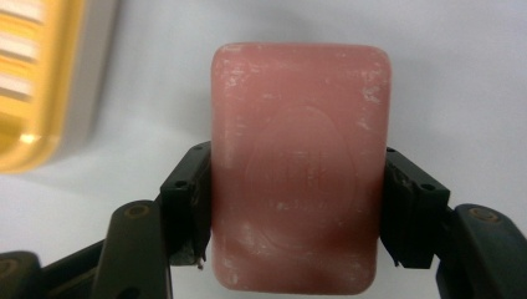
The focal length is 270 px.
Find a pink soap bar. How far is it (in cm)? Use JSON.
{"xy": [301, 95], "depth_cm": 6.4}
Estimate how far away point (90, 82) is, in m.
0.112
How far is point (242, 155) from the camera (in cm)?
6.6
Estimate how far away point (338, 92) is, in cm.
6.4
